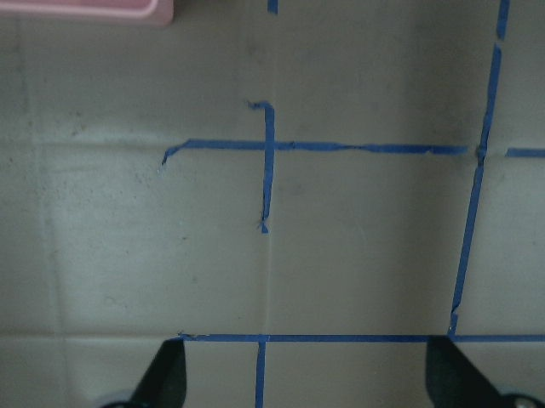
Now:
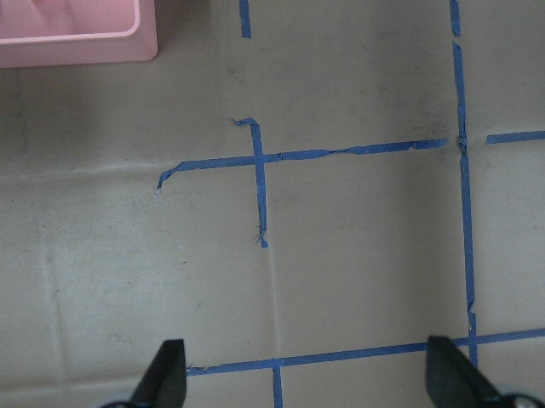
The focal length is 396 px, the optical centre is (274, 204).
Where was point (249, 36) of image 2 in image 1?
[275, 11]
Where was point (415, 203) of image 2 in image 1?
[420, 208]
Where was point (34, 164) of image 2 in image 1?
[34, 124]
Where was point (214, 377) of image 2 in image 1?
[202, 345]
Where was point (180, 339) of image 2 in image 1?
[173, 308]
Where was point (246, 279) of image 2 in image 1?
[243, 261]
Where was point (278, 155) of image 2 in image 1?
[290, 144]
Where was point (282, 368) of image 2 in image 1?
[267, 343]
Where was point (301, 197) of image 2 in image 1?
[308, 189]
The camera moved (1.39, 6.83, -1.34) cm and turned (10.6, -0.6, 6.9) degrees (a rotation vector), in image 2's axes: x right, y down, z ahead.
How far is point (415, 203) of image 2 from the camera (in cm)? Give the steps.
Same point in image 1: (420, 208)
Lens distortion: small
Corrected for the turn = (420, 208) rotated by (-10.6, 0.6, -6.9) degrees = (431, 264)
Disparity in y = 264 - 203 = 61 px
Pixels from centre = 264 - 204 = 60 px
Depth = (focal length · move down - pixels from centre · move ahead) / disparity = (396 · 6.83 - 60 · (-1.34)) / 61 = (2704.68 - (-80.4)) / 61 = 2785.08 / 61 = 45.7 cm
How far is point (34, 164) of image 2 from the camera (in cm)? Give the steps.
Same point in image 1: (34, 124)
Lens distortion: small
Corrected for the turn = (34, 124) rotated by (-10.6, 0.6, -6.9) degrees = (39, 227)
Disparity in y = 227 - 164 = 63 px
Pixels from centre = 227 - 204 = 23 px
Depth = (focal length · move down - pixels from centre · move ahead) / disparity = (396 · 6.83 - 23 · (-1.34)) / 63 = (2704.68 - (-30.82)) / 63 = 2735.5 / 63 = 43.4 cm
